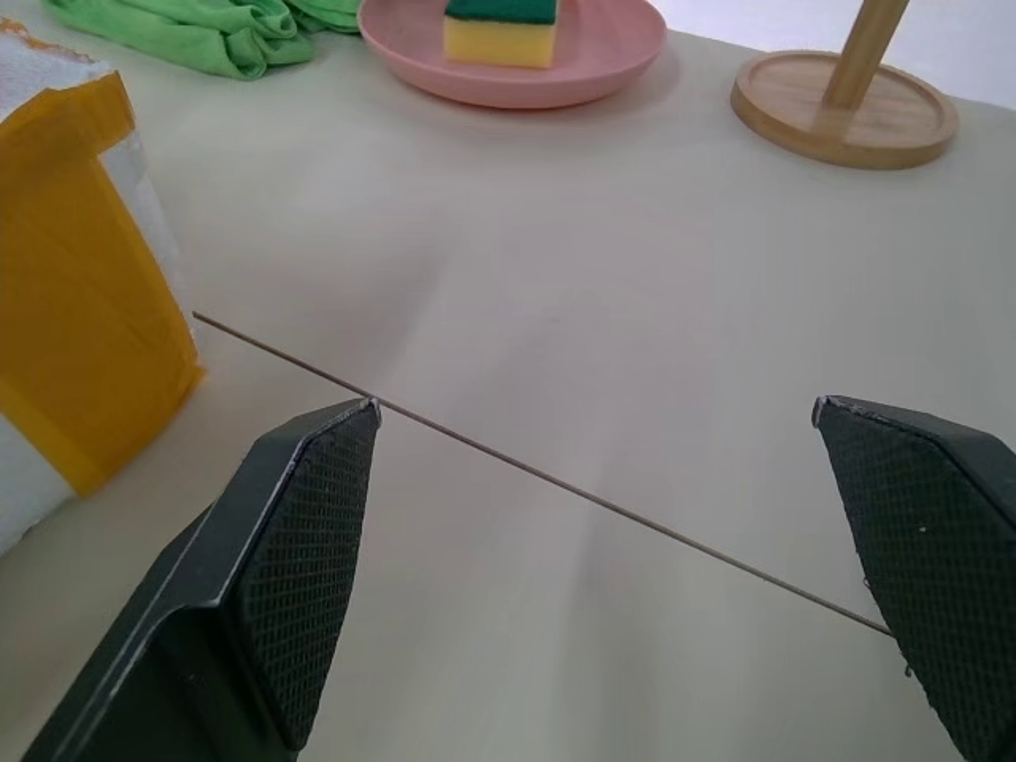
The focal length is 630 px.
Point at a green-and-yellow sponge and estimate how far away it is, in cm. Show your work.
Position in the image: (505, 32)
Edge pixels: (443, 34), (554, 34)
Apparent size = 554 - 443 = 111 px
Actual size ≈ 6.8 cm
Depth = focal length * actual size / apparent size = 630 * 6.8 / 111 = 38.6 cm
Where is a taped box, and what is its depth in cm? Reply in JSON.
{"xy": [100, 369], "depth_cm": 16.7}
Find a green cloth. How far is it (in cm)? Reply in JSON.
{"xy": [227, 38], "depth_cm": 36.5}
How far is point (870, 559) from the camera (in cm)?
8.6
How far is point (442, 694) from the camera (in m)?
0.15
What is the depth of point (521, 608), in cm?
17.2
